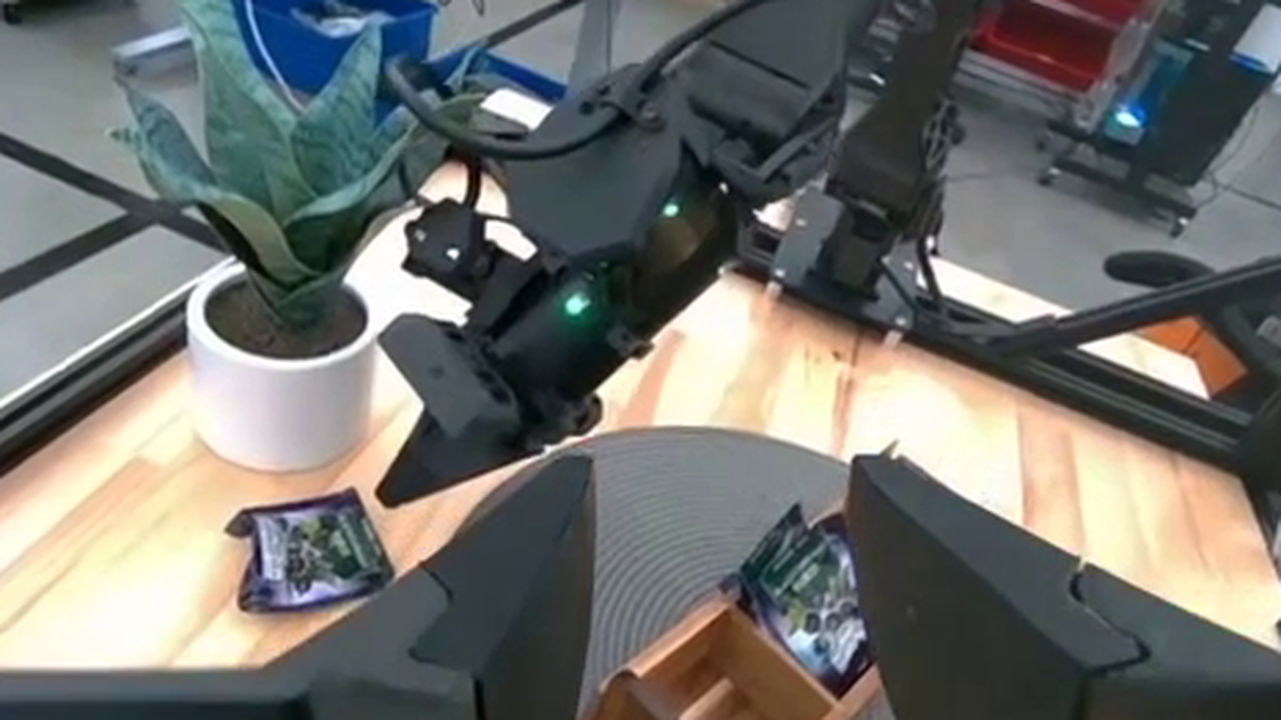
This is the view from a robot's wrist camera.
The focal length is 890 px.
To blur out the white plant pot at (x=281, y=408) for privacy, which half of the image can stay sharp, left or right?
(A) right
(B) left
A
To push the white plant pot at (x=281, y=408) aside, should the gripper travel along the left or right part of the frame?
(A) left
(B) right
A
